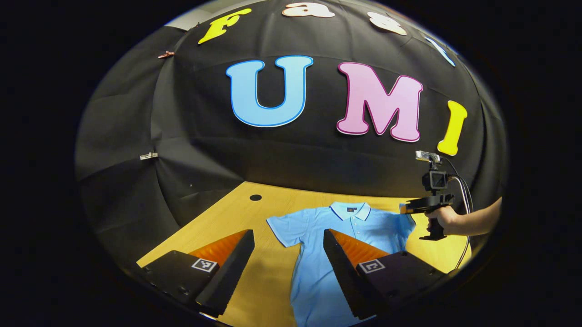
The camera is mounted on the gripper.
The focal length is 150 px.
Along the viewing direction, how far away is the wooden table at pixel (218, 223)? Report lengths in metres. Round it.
~0.42 m
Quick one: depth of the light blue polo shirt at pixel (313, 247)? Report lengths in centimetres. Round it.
~35 cm
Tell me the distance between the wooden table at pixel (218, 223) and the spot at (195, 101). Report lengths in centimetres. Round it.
~60 cm
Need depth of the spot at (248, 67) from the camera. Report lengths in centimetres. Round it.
~41 cm
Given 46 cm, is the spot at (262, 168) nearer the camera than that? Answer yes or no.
no
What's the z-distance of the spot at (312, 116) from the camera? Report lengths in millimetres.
~466 mm
